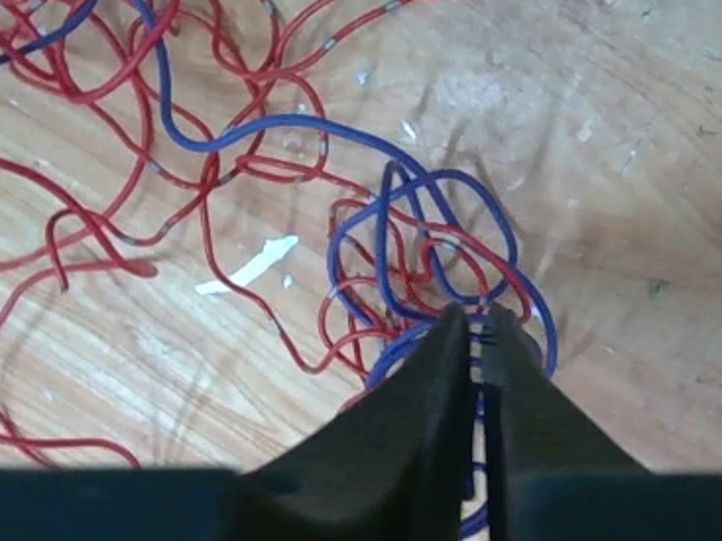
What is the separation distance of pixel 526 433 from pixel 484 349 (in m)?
0.035

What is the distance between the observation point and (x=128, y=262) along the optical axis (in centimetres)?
22.3

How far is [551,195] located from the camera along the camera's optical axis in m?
0.162

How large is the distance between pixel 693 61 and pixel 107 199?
0.145 meters

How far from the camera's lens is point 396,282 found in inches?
7.33

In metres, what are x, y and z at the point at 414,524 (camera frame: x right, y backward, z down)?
(0.004, -0.067, 0.019)

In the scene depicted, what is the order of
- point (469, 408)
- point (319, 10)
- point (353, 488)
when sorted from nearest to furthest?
1. point (353, 488)
2. point (469, 408)
3. point (319, 10)

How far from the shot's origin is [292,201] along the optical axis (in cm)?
19.3

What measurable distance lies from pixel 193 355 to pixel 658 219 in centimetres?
12.4

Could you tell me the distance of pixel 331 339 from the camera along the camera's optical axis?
20.2 cm

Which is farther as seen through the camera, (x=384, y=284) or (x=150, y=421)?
(x=150, y=421)

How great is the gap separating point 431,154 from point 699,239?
0.184 feet

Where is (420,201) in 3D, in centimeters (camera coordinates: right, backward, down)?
(1.3, -17.6, -1.4)

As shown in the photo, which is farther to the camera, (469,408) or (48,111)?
(48,111)

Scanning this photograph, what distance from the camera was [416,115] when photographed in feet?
0.559

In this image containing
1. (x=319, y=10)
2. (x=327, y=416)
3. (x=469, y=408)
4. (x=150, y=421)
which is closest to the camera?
(x=469, y=408)

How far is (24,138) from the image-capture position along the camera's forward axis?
0.741 feet

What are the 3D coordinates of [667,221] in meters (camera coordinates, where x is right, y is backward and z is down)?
(0.058, -0.152, -0.009)

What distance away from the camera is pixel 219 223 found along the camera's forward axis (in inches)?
8.08

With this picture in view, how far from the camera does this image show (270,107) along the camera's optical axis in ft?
0.613

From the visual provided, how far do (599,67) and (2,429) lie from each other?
0.688ft
